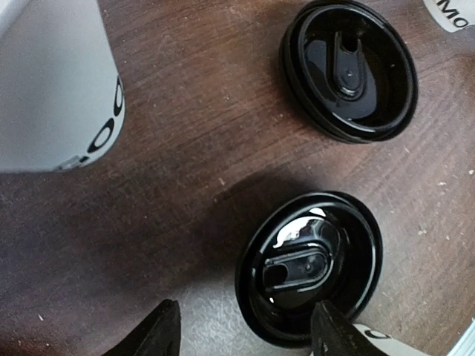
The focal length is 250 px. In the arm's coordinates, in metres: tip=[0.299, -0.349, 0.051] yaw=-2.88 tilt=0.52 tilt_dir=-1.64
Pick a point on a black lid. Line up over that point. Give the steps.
Black lid: at (349, 70)
Going straight down, the gripper lands at: (240, 300)
Offset right in the picture ≈ 0.067 m
Offset up in the picture ≈ 0.125 m
Picture right, in the arm's axes = (cos(yaw), sin(yaw)) = (cos(-2.88), sin(-2.88)) = (-0.966, -0.259)
Picture up, in the arm's axes = (-sin(yaw), cos(yaw)) = (0.259, -0.966)
Move = offset right × picture right + offset up × picture up = 0.067 × (-0.966, -0.259) + 0.125 × (0.259, -0.966) = (-0.032, -0.138) m
New position = tip + move = (0.299, -0.349) + (-0.032, -0.138) = (0.267, -0.487) m
Length of the move = √((-0.032)² + (-0.138)²) = 0.142 m
Lined up before the move (within 0.02 m)? 0.142 ≥ 0.02, so no
